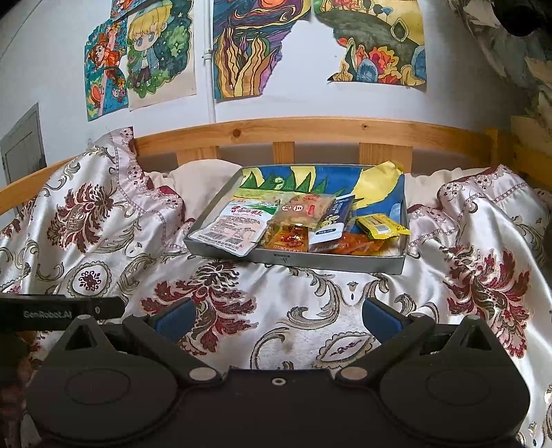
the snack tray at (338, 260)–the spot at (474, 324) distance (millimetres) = 255
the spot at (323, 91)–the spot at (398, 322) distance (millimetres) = 566
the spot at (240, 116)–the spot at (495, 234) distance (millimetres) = 589
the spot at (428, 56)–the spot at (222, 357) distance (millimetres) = 693
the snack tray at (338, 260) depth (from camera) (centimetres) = 32.4
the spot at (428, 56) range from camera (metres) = 0.405
